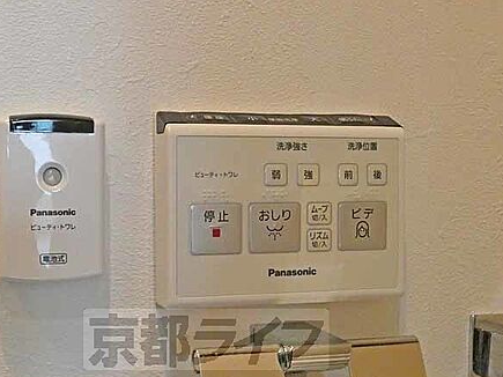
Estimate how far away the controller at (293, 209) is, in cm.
45.3
